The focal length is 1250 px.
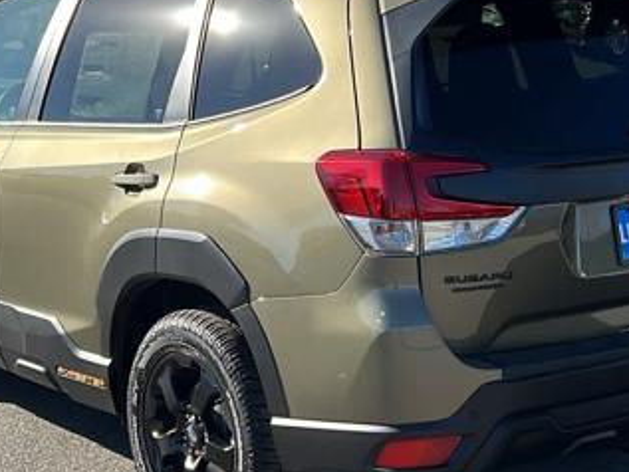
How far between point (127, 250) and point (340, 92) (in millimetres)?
912

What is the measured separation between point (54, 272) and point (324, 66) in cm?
134

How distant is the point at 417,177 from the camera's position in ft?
10.6

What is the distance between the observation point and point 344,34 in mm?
3466

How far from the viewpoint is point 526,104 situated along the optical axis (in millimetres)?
3447

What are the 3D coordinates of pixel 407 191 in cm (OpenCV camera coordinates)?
(24, -11, 321)

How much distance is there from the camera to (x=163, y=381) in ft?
12.9

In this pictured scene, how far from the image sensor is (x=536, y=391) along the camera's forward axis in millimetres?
3310

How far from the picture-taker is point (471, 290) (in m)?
3.25

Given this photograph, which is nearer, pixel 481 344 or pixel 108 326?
pixel 481 344

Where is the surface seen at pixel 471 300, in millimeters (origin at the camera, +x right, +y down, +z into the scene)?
(406, 167, 3257)

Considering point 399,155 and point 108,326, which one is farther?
point 108,326

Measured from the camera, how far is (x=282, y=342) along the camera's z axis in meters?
3.42

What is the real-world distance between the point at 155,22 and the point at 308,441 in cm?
155

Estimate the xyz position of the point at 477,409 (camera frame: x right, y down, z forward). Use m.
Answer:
(0.42, 0.45, 3.27)

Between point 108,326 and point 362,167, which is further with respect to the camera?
point 108,326

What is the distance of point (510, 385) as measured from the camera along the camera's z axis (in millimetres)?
3275

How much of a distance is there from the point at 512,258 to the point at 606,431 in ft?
1.88

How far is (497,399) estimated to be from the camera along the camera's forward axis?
10.7 ft

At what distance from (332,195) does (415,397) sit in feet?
1.87

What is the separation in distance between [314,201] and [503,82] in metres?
0.62
